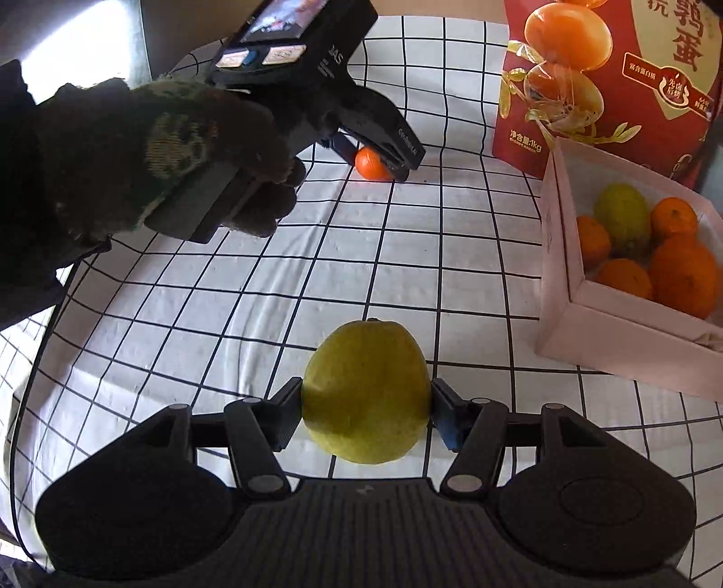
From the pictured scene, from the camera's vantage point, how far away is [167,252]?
11.05 inches

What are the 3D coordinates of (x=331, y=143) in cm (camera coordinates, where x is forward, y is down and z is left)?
(28.2, -14.6, 3.0)

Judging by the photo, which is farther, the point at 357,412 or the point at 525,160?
the point at 525,160

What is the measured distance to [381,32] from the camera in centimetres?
29.7

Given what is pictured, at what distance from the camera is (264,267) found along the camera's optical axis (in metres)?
0.254

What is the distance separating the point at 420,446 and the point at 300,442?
6.3 centimetres

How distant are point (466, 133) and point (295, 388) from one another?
33.9 cm

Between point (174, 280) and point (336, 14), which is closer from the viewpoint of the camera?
point (336, 14)

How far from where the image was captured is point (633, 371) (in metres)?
0.163

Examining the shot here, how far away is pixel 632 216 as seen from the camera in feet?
0.665

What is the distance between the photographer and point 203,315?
22.8 centimetres

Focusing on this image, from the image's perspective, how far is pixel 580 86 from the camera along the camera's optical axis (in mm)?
215

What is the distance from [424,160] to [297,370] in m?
0.266

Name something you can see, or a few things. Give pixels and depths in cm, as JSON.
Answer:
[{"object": "red egg package", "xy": [610, 81], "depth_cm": 19.4}, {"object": "yellow-green pear-shaped fruit", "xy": [366, 391], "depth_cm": 11.0}, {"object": "pink box", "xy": [601, 334], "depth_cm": 15.6}]

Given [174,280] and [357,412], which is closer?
[357,412]

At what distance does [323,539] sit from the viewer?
0.043m

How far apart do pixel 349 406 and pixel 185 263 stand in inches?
9.06

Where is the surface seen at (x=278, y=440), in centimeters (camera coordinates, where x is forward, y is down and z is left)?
(10.0, 4.4, 2.8)
